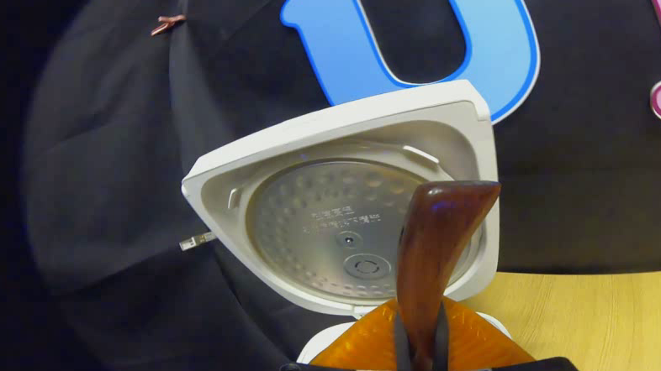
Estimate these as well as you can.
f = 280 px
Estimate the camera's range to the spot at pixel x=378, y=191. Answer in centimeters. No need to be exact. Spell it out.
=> fifteen centimetres
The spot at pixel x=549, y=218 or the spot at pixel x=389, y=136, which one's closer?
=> the spot at pixel x=389, y=136
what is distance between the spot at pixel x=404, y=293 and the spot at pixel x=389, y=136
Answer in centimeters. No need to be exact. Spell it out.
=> eight centimetres
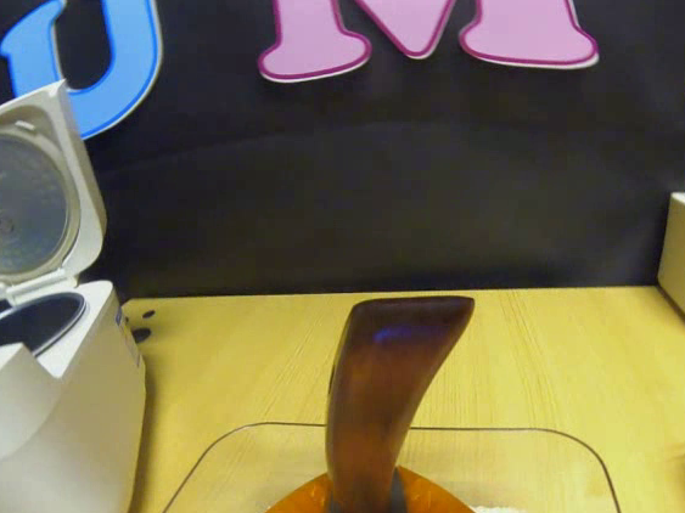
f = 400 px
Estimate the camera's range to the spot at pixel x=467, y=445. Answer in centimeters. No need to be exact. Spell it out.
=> twenty-seven centimetres
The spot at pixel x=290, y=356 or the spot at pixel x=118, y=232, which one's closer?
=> the spot at pixel x=290, y=356
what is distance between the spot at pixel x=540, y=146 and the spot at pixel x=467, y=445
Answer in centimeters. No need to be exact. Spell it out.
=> thirty-seven centimetres
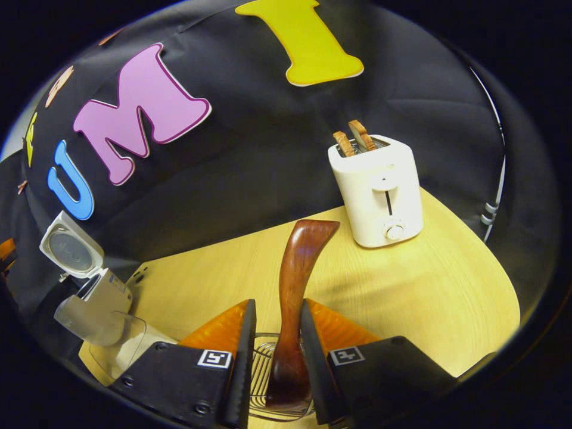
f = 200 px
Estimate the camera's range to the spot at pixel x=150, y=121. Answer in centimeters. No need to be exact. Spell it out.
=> twenty-eight centimetres
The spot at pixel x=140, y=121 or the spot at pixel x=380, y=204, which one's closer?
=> the spot at pixel x=380, y=204
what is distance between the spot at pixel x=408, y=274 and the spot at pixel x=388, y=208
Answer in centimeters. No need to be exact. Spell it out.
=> eleven centimetres
